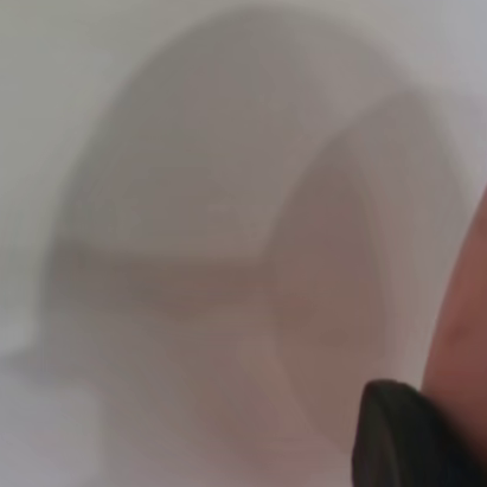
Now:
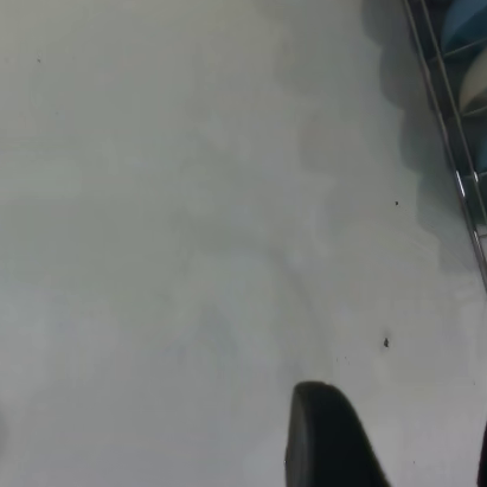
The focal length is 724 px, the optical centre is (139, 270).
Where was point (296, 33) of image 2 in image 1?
out of view
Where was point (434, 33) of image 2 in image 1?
out of view
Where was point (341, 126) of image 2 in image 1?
out of view
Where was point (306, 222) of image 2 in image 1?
out of view
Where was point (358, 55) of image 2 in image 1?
out of view
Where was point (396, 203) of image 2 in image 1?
out of view
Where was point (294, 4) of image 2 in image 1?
out of view
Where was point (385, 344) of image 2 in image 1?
out of view
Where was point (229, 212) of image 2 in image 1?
out of view
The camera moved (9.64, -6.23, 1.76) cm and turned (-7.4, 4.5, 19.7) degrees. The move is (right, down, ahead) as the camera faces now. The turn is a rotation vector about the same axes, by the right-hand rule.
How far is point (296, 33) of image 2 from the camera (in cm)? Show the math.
Match in image 1: out of view, so can't triangulate
Depth by eye ≈ 36.6 cm
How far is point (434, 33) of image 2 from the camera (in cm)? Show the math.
Match in image 1: out of view, so can't triangulate
Depth by eye ≈ 43.4 cm
